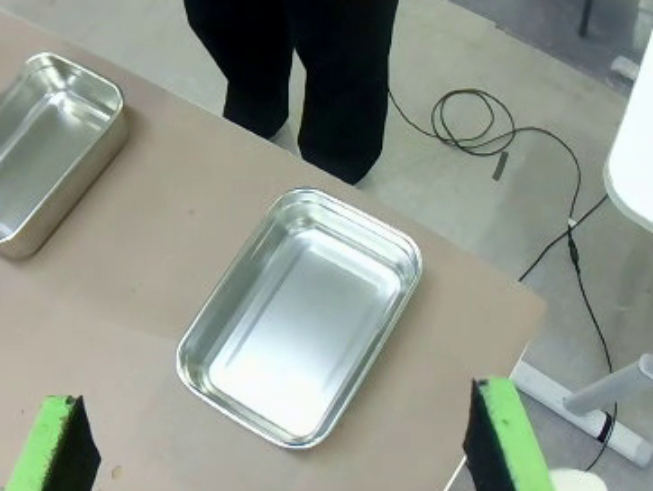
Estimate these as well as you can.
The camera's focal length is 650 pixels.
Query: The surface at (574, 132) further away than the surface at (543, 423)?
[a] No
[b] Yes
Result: [b]
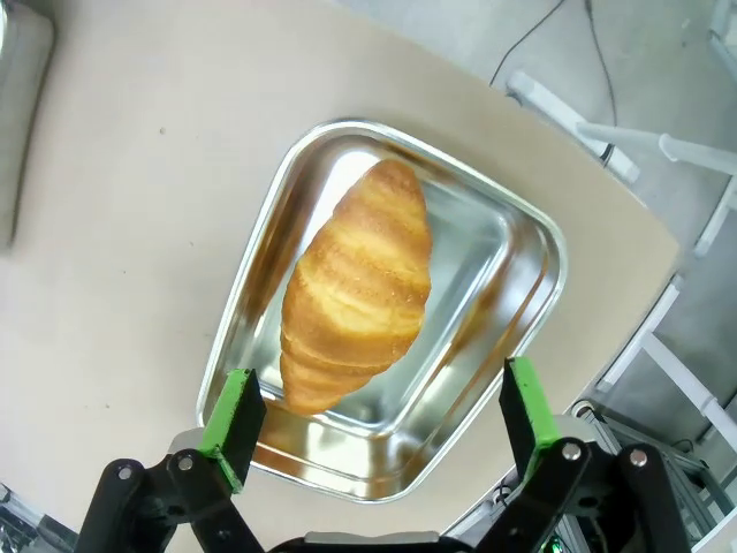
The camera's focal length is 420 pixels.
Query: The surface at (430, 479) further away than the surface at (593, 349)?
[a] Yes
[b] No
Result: [a]
